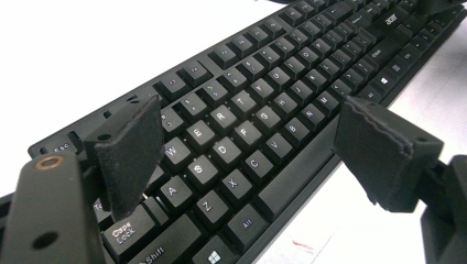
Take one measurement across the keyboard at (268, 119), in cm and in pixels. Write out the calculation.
Actual size ~ 12.9 cm
Edge pixels: (224, 41), (310, 194)
Apparent size = sqrt((310 - 224)**2 + (194 - 41)**2) = 176 px
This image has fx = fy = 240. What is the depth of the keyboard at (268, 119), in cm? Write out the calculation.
Distance = focal length * actual size / apparent size = 240 * 12.9 / 176 = 17.6 cm
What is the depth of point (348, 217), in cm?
15.7
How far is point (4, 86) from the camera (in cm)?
16.4
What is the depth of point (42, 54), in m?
0.181
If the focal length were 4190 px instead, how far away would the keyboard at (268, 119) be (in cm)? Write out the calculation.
Distance = focal length * actual size / apparent size = 4190 * 12.9 / 176 = 307.1 cm
